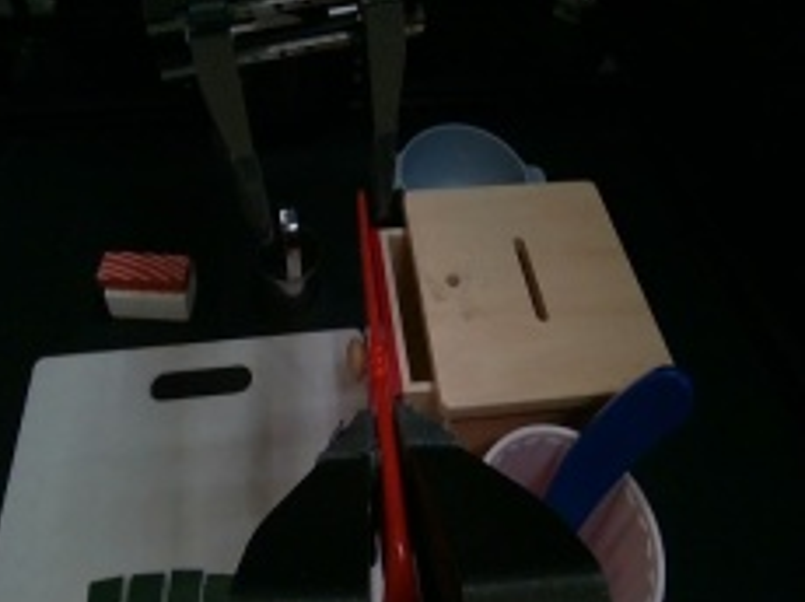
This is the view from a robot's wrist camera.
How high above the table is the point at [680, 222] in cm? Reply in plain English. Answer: Measured up from the table, the point at [680, 222] is at 0.0 centimeters.
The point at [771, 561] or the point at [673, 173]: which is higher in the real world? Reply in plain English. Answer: The one that's higher is the point at [673, 173].
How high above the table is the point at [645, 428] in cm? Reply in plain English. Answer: Relative to the table, the height of the point at [645, 428] is 13.5 centimeters.
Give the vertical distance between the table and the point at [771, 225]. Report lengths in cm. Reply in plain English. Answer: The point at [771, 225] is 6.5 centimeters above the table.
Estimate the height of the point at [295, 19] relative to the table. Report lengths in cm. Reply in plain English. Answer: The point at [295, 19] is 24.2 centimeters above the table.
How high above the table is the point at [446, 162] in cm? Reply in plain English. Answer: The point at [446, 162] is 4.7 centimeters above the table.
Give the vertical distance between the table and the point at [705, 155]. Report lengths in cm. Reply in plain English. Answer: Measured up from the table, the point at [705, 155] is at 5.7 centimeters.
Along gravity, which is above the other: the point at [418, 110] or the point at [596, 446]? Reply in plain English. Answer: Of the point at [418, 110] and the point at [596, 446], the point at [596, 446] is higher.
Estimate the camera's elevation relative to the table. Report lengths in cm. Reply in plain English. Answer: The lens's height over the table is 36.4 centimeters.
